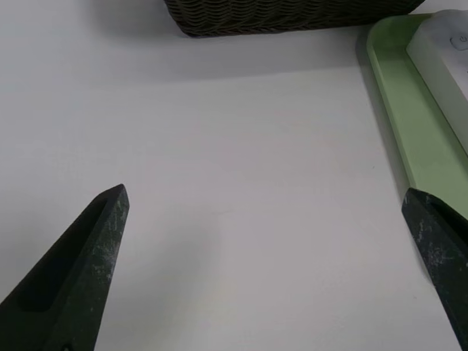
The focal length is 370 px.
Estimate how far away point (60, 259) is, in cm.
8.8
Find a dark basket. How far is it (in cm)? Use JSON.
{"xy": [207, 18], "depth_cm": 32.1}
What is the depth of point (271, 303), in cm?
26.2
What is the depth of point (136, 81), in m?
0.330
